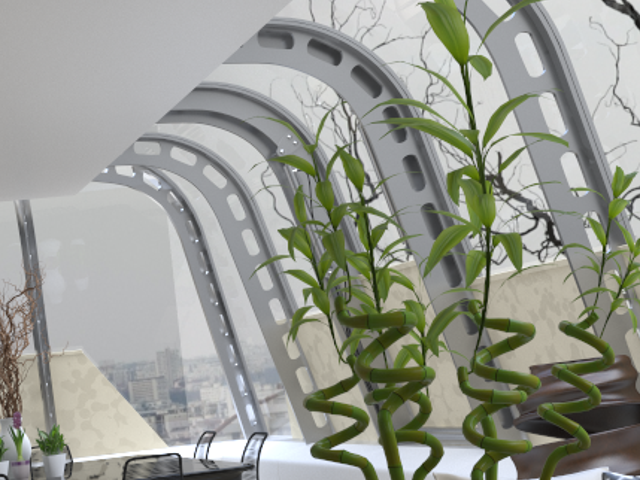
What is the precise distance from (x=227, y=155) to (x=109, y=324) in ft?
8.37

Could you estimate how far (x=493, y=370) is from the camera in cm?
205

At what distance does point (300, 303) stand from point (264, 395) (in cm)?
191

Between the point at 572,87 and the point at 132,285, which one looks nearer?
the point at 572,87

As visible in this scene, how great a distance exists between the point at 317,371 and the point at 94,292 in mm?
2623

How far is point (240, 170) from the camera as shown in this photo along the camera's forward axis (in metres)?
10.4

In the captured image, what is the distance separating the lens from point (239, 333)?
1205 centimetres

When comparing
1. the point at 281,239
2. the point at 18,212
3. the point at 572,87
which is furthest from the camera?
the point at 18,212

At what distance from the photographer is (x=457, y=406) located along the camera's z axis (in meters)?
8.40

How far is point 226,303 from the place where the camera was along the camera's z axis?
1209cm

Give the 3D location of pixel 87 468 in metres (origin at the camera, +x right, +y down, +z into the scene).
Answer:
(-1.71, 1.68, 9.57)

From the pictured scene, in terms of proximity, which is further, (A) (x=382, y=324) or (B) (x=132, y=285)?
(B) (x=132, y=285)

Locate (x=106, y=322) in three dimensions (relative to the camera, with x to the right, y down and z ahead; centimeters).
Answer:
(-195, 76, 1206)

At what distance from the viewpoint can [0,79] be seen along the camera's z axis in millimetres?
6659

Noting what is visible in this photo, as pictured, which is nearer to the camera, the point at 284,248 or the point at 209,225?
the point at 284,248

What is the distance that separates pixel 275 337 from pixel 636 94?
513cm

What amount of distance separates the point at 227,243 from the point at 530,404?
214 inches

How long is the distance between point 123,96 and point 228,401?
5544 millimetres

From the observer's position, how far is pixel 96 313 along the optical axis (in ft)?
39.5

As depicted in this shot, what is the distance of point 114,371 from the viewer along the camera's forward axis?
12.2m

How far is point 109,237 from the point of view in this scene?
470 inches

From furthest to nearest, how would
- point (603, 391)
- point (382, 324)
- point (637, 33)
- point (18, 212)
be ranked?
point (18, 212) > point (637, 33) > point (603, 391) > point (382, 324)

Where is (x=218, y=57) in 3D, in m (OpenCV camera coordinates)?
(-0.51, -0.90, 6.69)
